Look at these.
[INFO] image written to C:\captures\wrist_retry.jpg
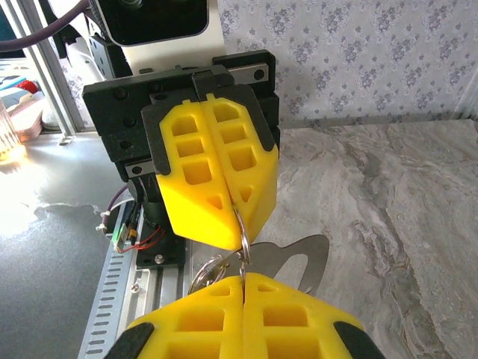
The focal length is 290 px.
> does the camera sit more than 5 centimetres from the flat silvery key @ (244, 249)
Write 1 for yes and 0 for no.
1
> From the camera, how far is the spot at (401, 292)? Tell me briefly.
It's about 39.4 centimetres away.
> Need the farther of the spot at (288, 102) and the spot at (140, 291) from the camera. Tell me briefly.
The spot at (288, 102) is more distant.
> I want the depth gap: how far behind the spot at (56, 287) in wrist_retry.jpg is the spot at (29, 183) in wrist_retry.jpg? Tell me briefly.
Roughly 15.8 centimetres farther from the camera.
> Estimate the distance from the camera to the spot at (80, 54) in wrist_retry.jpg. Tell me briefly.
41.1 centimetres, roughly.
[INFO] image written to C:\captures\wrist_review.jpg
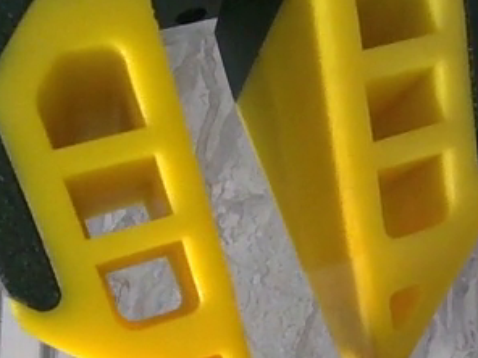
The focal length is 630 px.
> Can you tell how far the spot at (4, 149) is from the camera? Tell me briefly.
Its depth is about 7.0 centimetres.
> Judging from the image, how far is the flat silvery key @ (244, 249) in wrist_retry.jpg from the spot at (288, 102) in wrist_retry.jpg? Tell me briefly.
It's about 66.8 centimetres.
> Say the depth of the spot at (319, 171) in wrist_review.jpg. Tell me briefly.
Somewhere near 8.8 centimetres.
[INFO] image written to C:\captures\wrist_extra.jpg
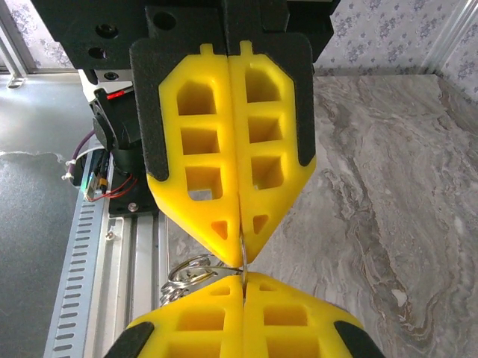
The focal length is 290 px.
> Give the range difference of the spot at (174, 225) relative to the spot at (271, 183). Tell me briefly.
About 31.6 centimetres.
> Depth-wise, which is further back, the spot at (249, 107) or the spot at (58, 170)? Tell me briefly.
The spot at (58, 170), it's more distant.
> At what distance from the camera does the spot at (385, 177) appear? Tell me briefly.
Looks like 50.9 centimetres.
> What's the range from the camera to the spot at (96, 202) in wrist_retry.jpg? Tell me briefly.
Around 52.2 centimetres.
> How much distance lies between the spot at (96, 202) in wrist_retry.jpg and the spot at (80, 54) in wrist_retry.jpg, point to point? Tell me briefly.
Approximately 24.9 centimetres.
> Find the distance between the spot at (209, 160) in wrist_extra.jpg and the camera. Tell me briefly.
Estimated at 8.4 centimetres.
